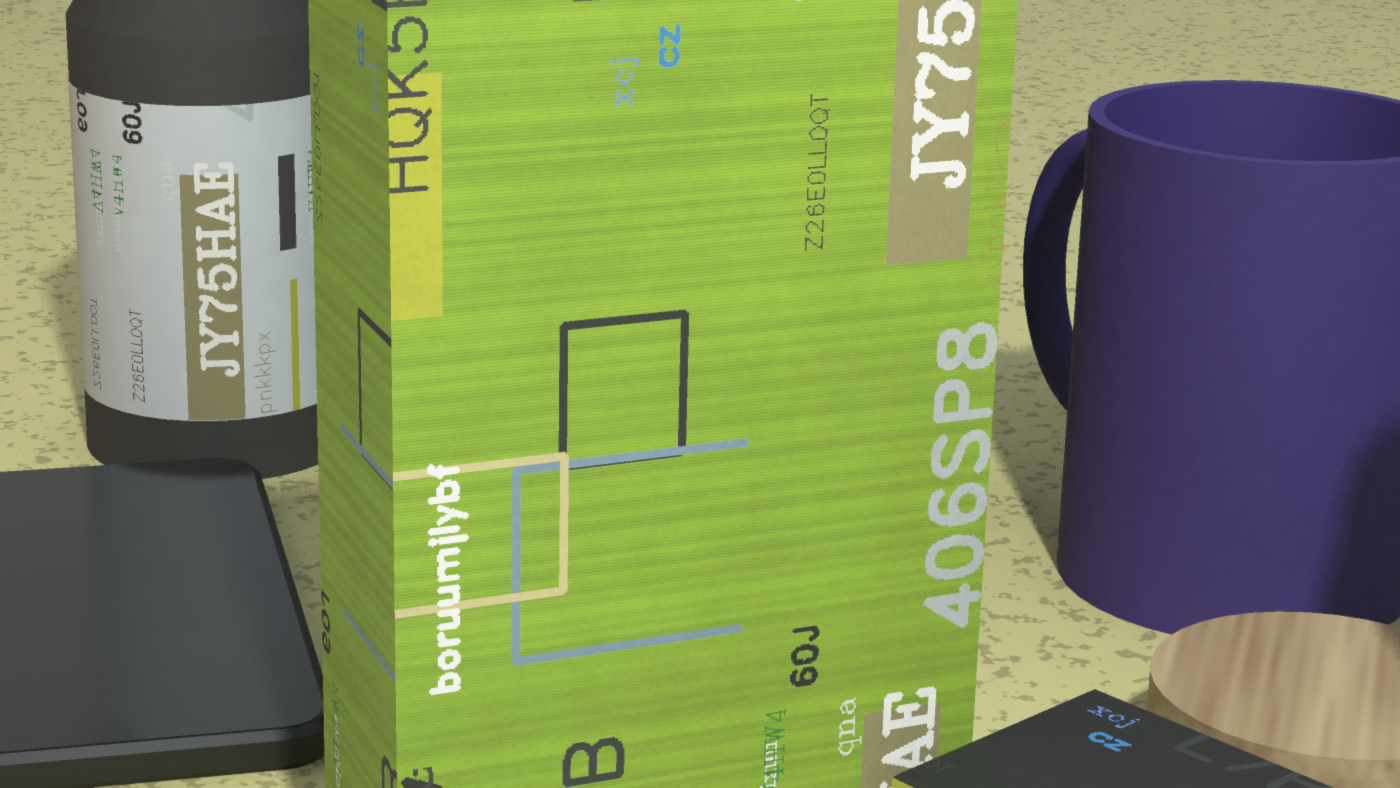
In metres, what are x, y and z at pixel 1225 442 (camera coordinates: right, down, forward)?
(0.103, 0.009, 0.539)

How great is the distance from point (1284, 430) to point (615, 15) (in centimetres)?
21.8

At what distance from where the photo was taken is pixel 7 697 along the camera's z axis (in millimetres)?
495

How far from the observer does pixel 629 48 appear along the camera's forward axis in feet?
1.210

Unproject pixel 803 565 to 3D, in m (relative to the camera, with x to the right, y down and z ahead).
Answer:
(0.015, 0.025, 0.405)

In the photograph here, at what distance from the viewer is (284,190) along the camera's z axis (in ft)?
1.996

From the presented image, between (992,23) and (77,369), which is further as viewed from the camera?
(77,369)

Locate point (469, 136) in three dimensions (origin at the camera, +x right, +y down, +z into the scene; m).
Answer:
(-0.030, -0.034, 0.364)

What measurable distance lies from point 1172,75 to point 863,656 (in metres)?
0.691

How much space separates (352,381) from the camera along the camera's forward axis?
38.9 cm

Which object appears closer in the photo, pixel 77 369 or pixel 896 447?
pixel 896 447

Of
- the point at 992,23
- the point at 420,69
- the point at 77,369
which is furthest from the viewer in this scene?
the point at 77,369

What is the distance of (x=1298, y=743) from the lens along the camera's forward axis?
1.500ft

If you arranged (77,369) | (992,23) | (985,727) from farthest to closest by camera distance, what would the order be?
1. (77,369)
2. (985,727)
3. (992,23)

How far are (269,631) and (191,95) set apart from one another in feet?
0.434

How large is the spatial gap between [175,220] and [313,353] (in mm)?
46

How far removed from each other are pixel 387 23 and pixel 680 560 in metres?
0.091

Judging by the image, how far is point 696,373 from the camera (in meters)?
0.388

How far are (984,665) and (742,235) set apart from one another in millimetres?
179

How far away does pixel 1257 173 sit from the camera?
0.521 metres

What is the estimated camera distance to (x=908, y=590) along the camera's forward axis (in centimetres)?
41.4

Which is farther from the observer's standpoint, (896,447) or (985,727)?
(985,727)

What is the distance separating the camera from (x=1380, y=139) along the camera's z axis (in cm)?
57.7
